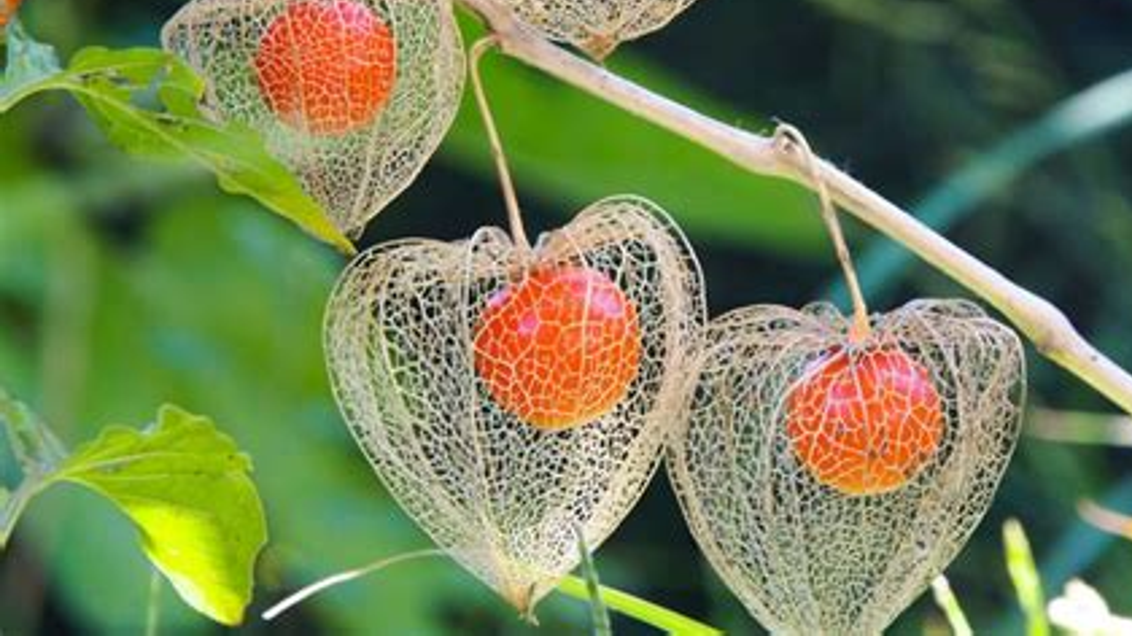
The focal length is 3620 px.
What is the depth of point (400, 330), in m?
0.44
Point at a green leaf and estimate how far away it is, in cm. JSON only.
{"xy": [181, 505], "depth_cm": 45.1}
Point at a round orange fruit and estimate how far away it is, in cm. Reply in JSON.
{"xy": [559, 346], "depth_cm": 42.8}
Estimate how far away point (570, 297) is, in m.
0.43
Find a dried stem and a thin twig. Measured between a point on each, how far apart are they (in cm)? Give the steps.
Dried stem: at (497, 144), depth ≈ 43.1 cm
Thin twig: at (831, 230), depth ≈ 42.5 cm
Offset across the image ≈ 4.1 cm
Depth offset = 43.1 - 42.5 = 0.6 cm
Total distance = √(offset across the image² + depth offset²) = √(4.1² + 0.6²) = 4.1 cm
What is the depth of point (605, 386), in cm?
43.1
